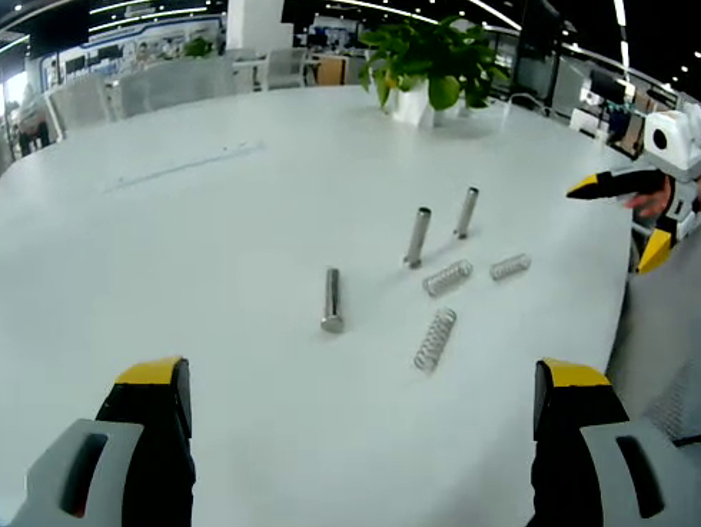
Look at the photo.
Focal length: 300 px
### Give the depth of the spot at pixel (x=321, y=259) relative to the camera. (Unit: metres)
Approx. 0.275 m

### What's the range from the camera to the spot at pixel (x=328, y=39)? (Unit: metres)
Approx. 4.670 m

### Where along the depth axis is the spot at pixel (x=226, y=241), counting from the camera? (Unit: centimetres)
Approx. 28.4 cm

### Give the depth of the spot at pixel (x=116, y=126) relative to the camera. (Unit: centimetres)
Approx. 65.2 cm

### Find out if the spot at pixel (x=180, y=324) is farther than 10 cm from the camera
Yes

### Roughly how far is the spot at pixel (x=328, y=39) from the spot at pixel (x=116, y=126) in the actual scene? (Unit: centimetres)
Approx. 559.5 cm

